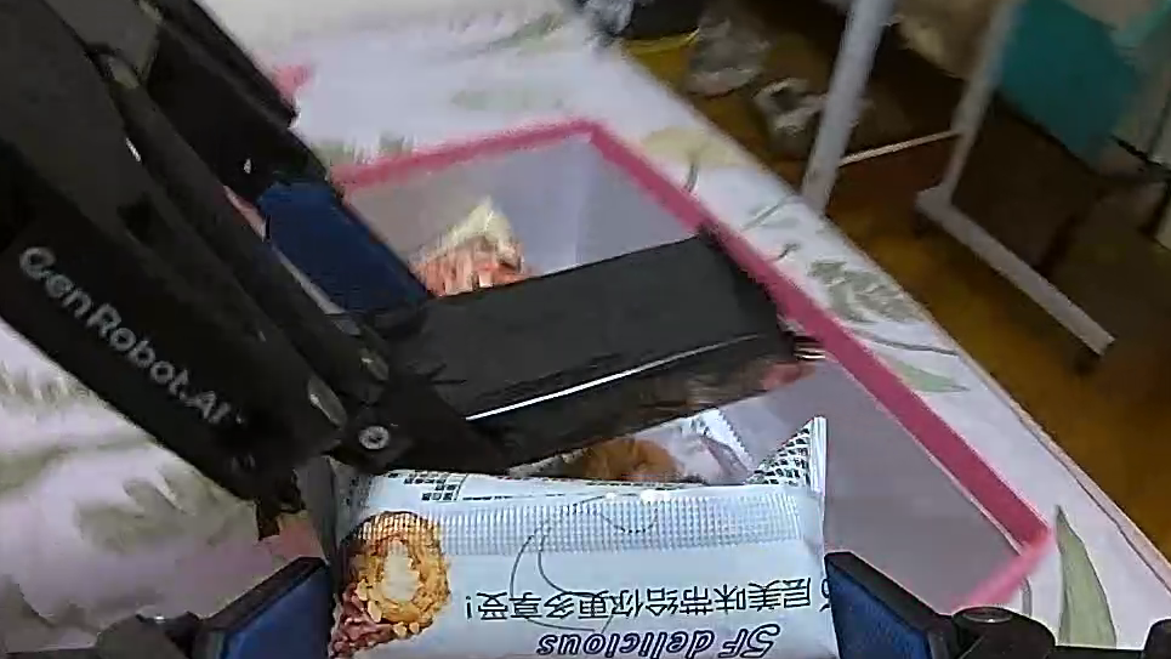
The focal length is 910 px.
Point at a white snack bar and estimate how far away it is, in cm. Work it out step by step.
Location: (471, 574)
Endpoints: (338, 568), (822, 542)
Apparent size = √((822 - 338)² + (568 - 542)²) = 485 px
Physical size ≈ 7.2 cm
Depth = focal length × physical size / apparent size = 910 × 7.2 / 485 = 13.5 cm
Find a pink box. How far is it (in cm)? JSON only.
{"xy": [909, 498], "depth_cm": 30.8}
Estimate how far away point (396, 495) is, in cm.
13.6
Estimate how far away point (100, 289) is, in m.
0.10
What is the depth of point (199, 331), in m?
0.11
